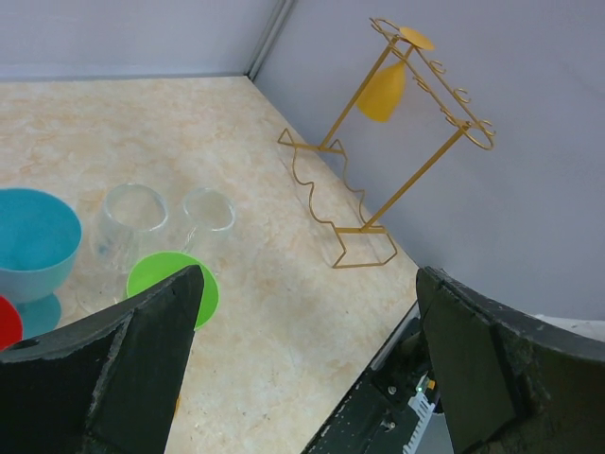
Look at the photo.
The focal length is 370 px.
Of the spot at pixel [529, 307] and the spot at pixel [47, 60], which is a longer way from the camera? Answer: the spot at pixel [529, 307]
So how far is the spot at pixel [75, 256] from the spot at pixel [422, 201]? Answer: 742 mm
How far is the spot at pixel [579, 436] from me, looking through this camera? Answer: 63 mm
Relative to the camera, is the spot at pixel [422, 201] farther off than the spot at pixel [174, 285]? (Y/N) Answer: Y
